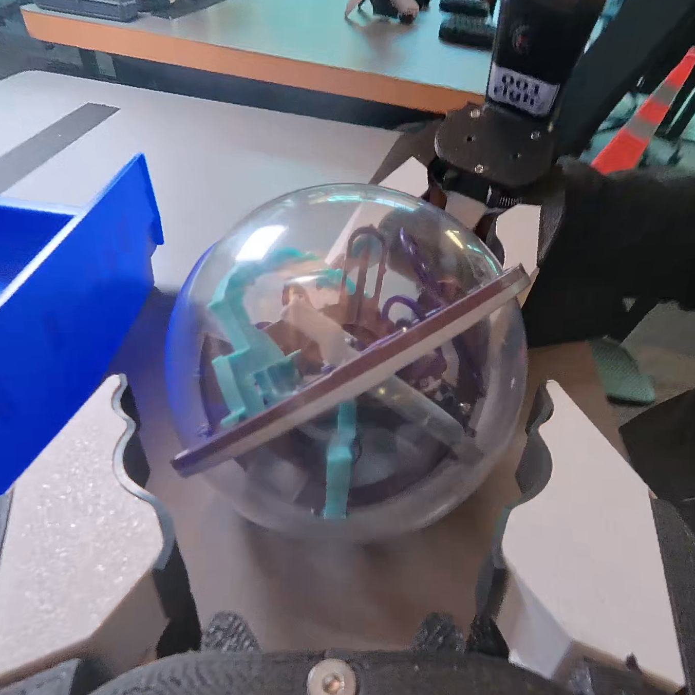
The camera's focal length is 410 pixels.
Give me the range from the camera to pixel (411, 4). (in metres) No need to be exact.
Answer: Somewhere near 0.97 metres.
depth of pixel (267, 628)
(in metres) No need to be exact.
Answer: Pixel (267, 628) sits about 0.18 metres away.
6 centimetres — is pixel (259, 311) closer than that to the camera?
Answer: no
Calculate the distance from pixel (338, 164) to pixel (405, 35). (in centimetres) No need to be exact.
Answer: I get 48 centimetres.
